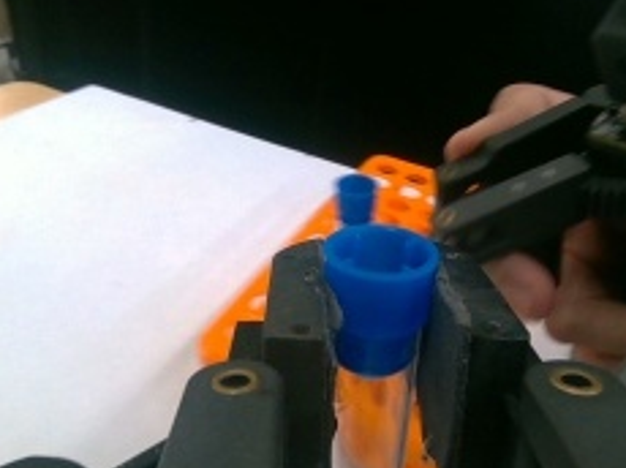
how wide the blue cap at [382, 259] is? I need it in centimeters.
1.5cm.
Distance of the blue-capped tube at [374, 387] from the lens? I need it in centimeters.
10.0cm.
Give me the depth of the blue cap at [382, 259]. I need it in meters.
0.108m.
